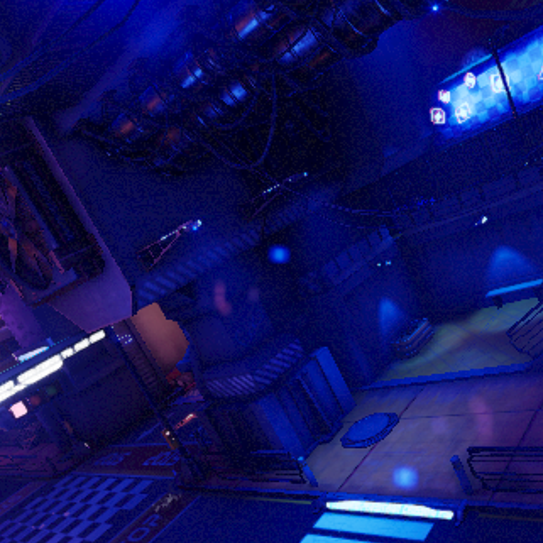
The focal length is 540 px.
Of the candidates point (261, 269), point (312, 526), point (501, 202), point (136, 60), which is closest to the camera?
point (136, 60)

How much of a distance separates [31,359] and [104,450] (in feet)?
52.9

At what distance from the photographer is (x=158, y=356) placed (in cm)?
3872

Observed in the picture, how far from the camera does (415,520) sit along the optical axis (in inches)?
495

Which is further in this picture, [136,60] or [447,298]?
[447,298]

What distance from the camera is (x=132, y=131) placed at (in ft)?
50.4

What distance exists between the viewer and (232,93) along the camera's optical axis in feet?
46.0

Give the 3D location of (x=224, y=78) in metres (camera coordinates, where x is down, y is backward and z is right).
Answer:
(-4.22, -13.19, -0.96)

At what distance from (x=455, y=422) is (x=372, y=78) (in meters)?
17.1

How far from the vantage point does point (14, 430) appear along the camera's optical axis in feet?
156

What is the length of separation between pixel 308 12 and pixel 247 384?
11770 millimetres

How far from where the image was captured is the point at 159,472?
2458 cm

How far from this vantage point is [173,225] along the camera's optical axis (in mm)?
17121

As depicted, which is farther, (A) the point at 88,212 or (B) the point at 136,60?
(A) the point at 88,212

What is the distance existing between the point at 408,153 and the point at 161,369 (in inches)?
878

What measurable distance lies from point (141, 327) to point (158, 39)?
28.5m

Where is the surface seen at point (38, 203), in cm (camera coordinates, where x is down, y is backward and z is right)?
(-160, -1521, -592)

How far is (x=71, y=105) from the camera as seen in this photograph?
14.7 m

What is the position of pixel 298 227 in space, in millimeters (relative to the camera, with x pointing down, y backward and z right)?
(-1778, -24251, 1309)

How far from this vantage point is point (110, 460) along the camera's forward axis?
3005cm

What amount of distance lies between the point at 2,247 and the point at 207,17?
10098 mm

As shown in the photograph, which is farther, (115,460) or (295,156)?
(115,460)

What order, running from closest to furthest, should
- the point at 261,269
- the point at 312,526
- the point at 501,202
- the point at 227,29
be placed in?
1. the point at 227,29
2. the point at 312,526
3. the point at 261,269
4. the point at 501,202
